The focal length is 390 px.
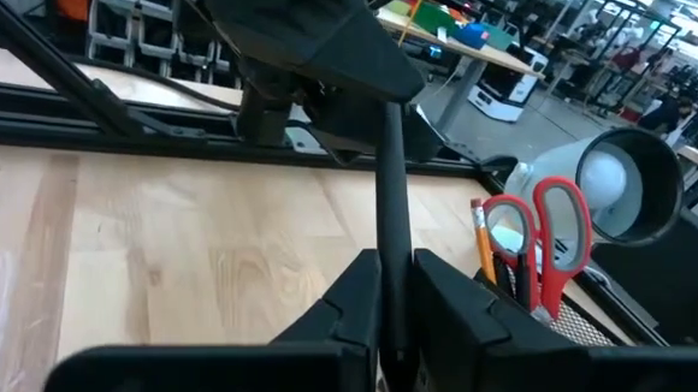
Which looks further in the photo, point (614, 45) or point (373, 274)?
point (614, 45)

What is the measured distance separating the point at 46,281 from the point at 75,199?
8.3cm

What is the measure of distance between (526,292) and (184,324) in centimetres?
23.6

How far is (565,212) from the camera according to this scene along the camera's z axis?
0.896 ft

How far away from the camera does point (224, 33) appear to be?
0.483 ft

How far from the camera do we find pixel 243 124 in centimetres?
42.5

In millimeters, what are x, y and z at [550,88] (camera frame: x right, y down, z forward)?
(2395, -1279, 4555)

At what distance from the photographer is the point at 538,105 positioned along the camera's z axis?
4601mm

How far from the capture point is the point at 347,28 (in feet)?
0.44

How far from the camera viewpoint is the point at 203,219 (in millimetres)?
343

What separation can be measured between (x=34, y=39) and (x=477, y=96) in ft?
13.96

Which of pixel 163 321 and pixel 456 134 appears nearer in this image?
pixel 163 321

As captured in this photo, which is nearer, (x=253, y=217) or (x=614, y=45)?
(x=253, y=217)

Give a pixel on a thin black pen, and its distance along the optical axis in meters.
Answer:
(388, 172), 0.122 meters

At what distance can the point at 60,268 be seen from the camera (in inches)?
10.25

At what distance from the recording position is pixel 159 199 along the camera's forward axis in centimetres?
34.3

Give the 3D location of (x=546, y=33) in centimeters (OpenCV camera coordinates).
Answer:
(204.2, -168.1, 395.3)

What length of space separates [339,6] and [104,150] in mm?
317
